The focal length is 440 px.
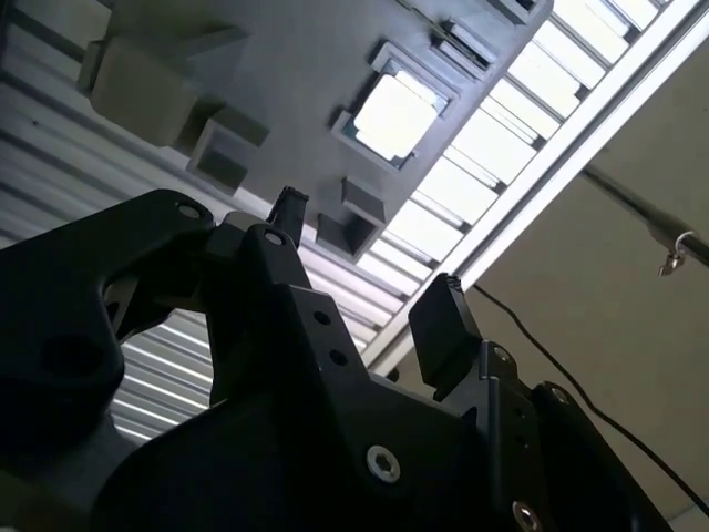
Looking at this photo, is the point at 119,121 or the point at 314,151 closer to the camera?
the point at 119,121

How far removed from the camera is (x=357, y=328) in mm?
391

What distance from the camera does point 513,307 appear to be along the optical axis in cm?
139.1

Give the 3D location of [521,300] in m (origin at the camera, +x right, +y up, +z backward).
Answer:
(0.529, -0.113, -1.379)

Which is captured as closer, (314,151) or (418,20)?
(418,20)

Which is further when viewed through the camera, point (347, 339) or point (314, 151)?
point (314, 151)

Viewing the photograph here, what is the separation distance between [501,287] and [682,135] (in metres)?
0.613

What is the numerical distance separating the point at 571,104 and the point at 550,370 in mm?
1423

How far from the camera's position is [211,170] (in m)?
0.276

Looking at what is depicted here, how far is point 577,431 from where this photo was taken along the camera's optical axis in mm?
98

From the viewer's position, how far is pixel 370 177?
311 mm

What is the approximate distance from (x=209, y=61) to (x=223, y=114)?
0.068 meters

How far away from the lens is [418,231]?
13.43 inches

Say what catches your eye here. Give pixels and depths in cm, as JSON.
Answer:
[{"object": "cpu", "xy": [394, 114], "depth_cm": 27.3}]

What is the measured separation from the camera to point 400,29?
262 millimetres

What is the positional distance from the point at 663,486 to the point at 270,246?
2563mm

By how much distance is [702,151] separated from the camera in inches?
45.26

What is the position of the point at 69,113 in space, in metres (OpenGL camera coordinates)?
(-0.191, 0.102, -0.291)
